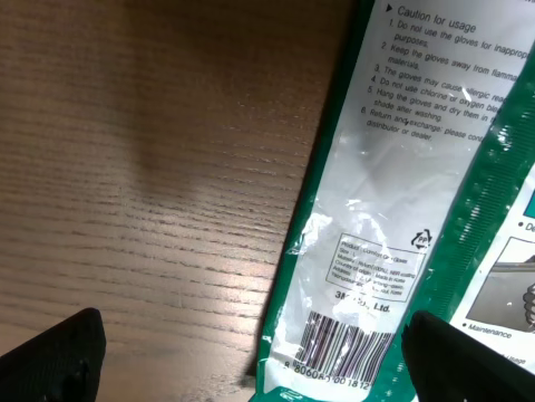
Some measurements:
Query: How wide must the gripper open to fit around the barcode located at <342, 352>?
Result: around 36 mm
